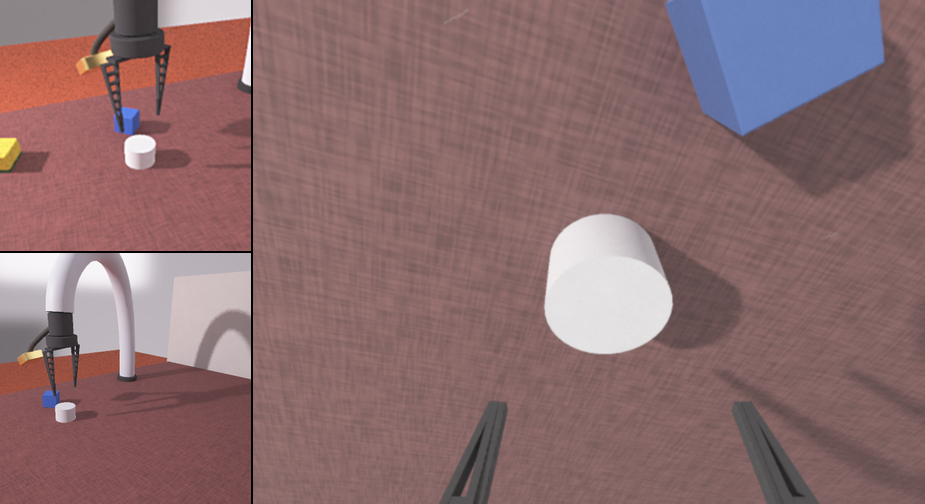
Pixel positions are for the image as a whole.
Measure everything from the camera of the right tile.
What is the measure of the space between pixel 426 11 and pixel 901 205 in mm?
226

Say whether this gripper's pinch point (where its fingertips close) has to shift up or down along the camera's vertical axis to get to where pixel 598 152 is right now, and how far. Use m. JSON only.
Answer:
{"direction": "up", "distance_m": 0.095}

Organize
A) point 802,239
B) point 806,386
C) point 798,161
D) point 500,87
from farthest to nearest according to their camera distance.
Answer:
point 806,386
point 802,239
point 798,161
point 500,87

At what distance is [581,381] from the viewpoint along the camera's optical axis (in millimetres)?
234

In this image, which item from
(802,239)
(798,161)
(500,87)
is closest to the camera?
(500,87)

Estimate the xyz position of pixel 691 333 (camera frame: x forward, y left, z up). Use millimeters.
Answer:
(214, -63, -50)

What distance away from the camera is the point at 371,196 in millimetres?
160

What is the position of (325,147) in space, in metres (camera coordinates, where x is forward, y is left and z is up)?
(0.148, 0.112, 0.045)

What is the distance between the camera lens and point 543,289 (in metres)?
0.192

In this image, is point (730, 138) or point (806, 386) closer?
point (730, 138)

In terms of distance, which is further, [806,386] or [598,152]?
[806,386]

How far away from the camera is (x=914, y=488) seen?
335 mm

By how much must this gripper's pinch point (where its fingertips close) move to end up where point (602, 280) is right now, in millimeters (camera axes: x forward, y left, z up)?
(28, 5, 39)

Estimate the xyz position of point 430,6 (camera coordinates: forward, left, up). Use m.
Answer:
(0.124, 0.056, 0.087)

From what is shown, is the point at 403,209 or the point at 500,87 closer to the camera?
the point at 500,87

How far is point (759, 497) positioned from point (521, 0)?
42.8 centimetres

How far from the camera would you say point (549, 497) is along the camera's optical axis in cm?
31.9

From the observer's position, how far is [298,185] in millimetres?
156

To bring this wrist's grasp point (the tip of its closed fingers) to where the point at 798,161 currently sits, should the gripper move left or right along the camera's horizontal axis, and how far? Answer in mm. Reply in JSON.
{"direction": "right", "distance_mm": 85}

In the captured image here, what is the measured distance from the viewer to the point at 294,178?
0.507ft

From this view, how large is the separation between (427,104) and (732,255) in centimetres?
16.0

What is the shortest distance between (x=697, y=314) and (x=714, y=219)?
62mm

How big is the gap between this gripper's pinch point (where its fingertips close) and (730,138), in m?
0.118

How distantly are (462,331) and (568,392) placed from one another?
0.085 meters

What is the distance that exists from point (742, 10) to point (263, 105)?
0.579ft

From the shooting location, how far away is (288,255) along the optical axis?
0.575ft

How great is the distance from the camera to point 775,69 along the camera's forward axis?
0.327ft
